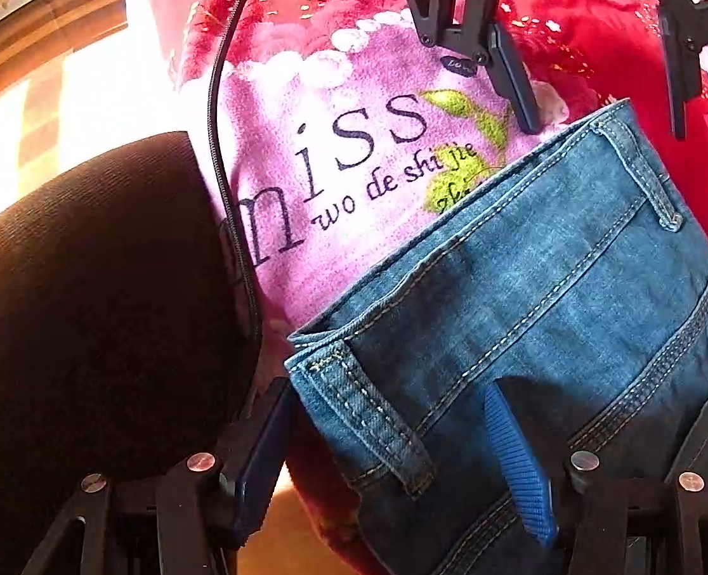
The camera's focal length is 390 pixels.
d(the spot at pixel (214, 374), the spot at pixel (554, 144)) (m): 0.146
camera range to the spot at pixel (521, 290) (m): 0.117
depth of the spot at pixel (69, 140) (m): 0.722
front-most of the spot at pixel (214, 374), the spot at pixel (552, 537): spot at pixel (552, 537)
